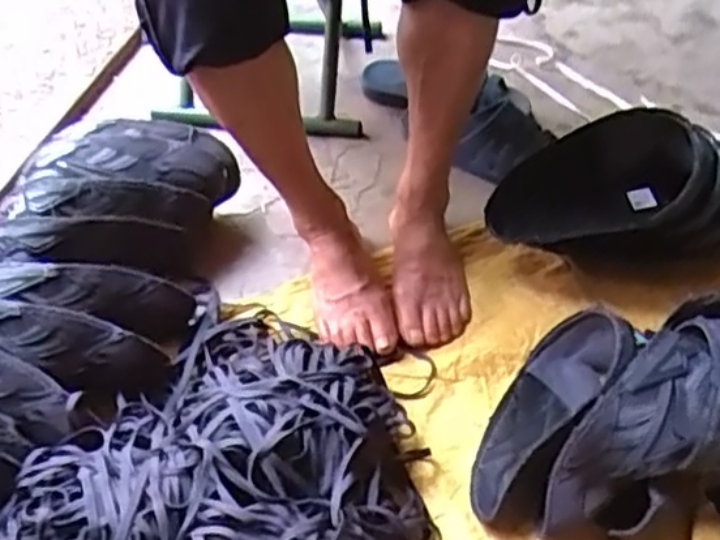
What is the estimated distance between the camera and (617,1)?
144.1cm

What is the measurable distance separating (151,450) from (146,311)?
17.5cm

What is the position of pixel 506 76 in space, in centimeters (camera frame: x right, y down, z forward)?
(21.8, -28.8, 126.0)

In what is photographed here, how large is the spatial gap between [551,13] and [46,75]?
831 mm

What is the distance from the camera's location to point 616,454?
73.7 cm

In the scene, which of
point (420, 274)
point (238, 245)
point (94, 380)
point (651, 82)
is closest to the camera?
point (94, 380)

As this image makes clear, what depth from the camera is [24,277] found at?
83.9 cm

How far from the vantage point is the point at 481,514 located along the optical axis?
2.647 ft

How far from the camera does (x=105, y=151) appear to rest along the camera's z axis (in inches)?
37.60

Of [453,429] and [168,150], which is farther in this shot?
[168,150]

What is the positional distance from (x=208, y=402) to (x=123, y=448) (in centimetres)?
9.1

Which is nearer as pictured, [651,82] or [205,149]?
[205,149]

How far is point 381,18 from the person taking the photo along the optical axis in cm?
131.7

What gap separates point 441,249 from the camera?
0.970 m

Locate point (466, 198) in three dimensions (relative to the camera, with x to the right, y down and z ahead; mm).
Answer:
(133, -89, 1063)

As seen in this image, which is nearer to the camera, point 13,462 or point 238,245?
point 13,462

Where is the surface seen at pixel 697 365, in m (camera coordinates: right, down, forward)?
(0.298, 0.085, 0.752)

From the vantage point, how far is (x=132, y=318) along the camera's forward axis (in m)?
0.890

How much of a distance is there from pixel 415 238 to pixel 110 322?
0.346m

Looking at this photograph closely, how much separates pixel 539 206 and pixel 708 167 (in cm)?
18.4

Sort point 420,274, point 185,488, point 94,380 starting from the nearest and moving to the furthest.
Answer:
point 185,488 → point 94,380 → point 420,274

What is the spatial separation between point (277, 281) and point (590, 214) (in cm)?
37.8

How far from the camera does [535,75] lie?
1.299 metres
